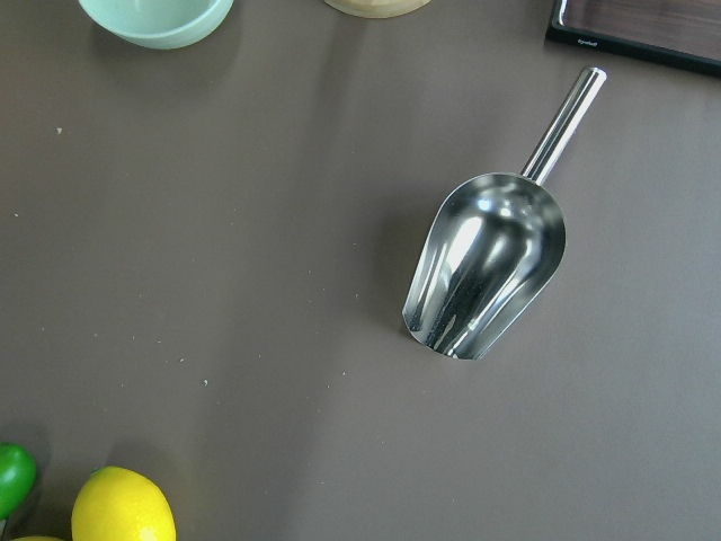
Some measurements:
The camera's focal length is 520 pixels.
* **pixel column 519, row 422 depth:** 0.41 m
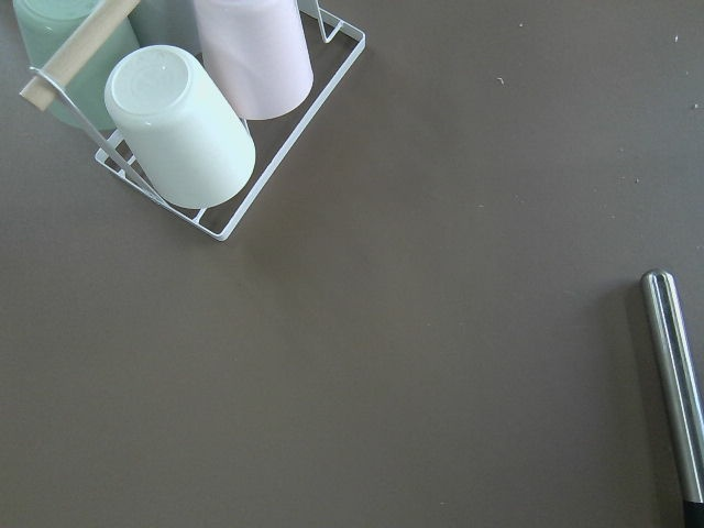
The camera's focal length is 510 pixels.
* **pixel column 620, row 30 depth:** 0.48 m
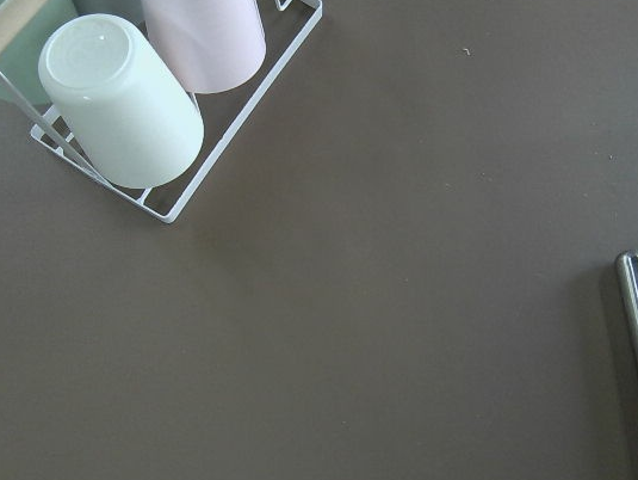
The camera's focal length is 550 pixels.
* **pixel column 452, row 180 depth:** 0.45 m
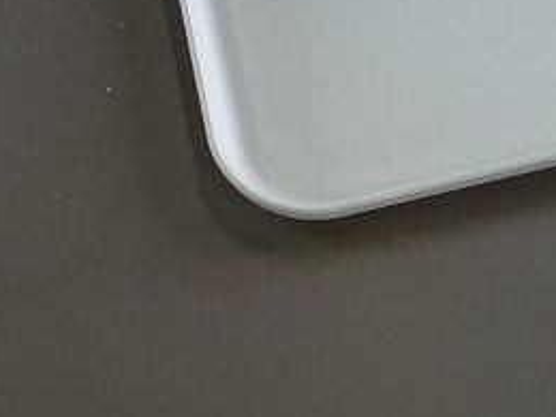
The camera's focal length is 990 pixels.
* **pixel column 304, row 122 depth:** 0.32 m
